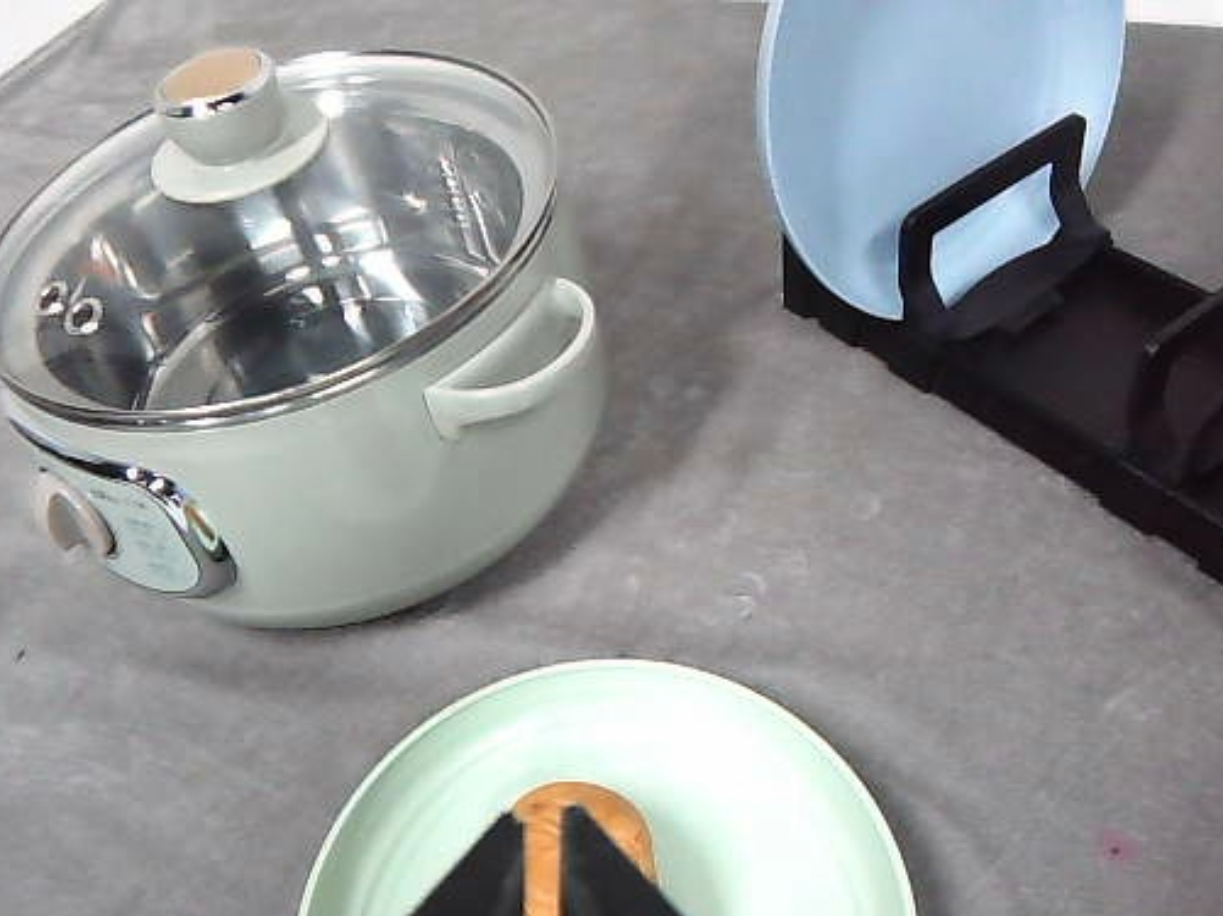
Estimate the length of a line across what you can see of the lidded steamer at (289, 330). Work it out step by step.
True size ~ 22.4 cm
Endpoints: (224, 49), (356, 620)
Apparent size = sqrt((356 - 224)**2 + (620 - 49)**2) = 586 px
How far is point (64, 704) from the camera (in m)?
0.485
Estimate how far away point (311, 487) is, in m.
0.404
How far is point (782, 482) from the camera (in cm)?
48.8
